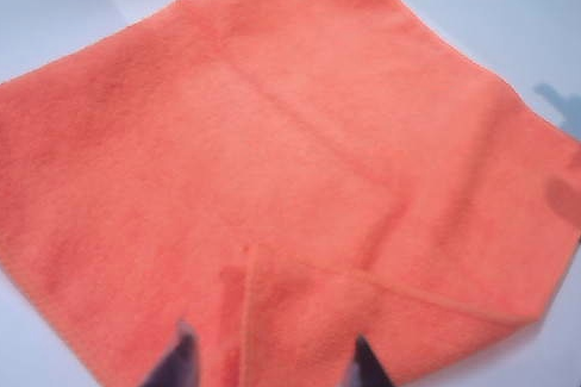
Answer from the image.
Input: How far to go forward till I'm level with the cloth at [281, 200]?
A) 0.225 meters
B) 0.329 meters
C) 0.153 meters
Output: C
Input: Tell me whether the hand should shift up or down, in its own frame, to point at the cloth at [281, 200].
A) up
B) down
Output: B
